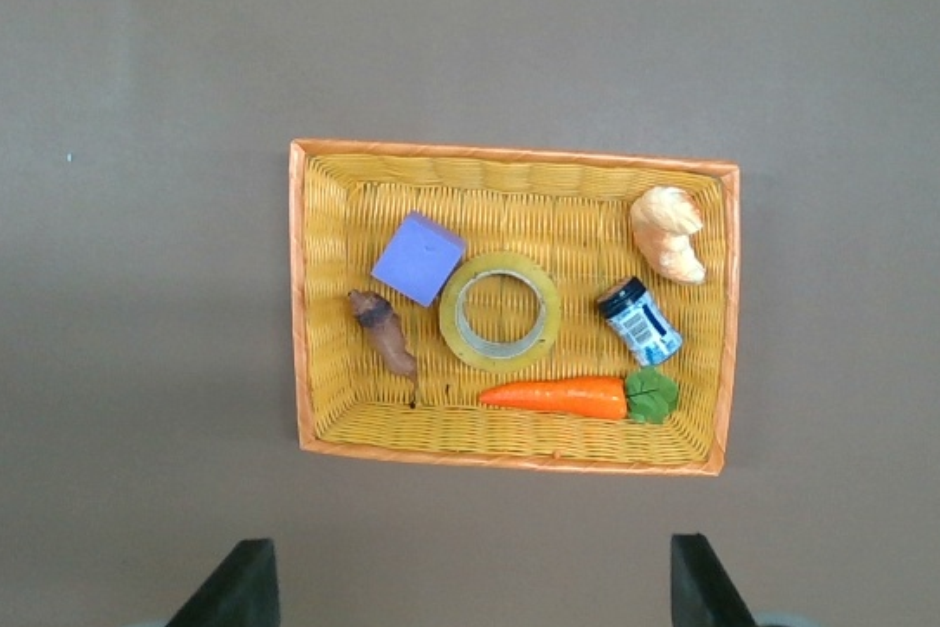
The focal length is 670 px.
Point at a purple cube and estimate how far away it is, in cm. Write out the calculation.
Pixel: (421, 255)
Endpoints: (400, 291), (440, 226)
Apparent size = √((440 - 400)² + (291 - 226)²) = 76 px
Physical size ≈ 6.8 cm
Depth = focal length × physical size / apparent size = 670 × 6.8 / 76 = 59.9 cm
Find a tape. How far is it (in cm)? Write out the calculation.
Pixel: (490, 355)
Endpoints: (440, 312), (560, 312)
Apparent size = 560 - 440 = 120 px
Physical size ≈ 11.0 cm
Depth = focal length × physical size / apparent size = 670 × 11.0 / 120 = 61.4 cm
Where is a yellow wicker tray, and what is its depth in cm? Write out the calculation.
Pixel: (544, 205)
Endpoints: (292, 297), (737, 320)
Apparent size = √((737 - 292)² + (320 - 297)²) = 446 px
Physical size ≈ 39.6 cm
Depth = focal length × physical size / apparent size = 670 × 39.6 / 446 = 59.5 cm
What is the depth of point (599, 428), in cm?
64.9
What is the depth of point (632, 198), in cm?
63.4
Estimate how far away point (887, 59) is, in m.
0.626
